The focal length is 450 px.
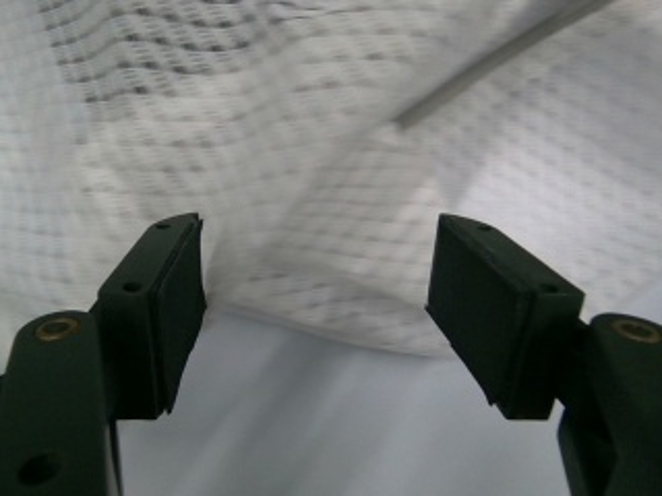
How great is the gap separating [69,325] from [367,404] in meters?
0.099

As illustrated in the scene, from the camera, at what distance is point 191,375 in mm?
142

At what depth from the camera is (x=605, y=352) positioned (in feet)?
0.230

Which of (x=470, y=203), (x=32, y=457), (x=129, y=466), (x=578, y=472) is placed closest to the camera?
(x=32, y=457)

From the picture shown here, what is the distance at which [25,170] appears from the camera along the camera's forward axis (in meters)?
0.152

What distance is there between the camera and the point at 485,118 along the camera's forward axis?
6.64 inches

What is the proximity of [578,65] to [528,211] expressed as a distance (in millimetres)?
62

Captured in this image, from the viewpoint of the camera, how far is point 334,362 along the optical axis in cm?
14.5

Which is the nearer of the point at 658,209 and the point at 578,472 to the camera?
the point at 578,472

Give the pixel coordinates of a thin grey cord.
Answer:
(493, 63)

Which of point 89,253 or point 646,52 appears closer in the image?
point 89,253

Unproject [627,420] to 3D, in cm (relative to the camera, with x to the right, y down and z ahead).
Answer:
(3.7, 2.2, 6.0)

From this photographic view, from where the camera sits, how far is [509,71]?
174mm

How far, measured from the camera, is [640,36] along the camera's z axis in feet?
0.585

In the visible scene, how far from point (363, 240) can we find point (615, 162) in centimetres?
9.6

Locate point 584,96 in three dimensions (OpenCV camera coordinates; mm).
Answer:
(92, -56, 173)

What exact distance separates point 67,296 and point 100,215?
2.9cm

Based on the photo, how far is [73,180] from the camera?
0.148 m
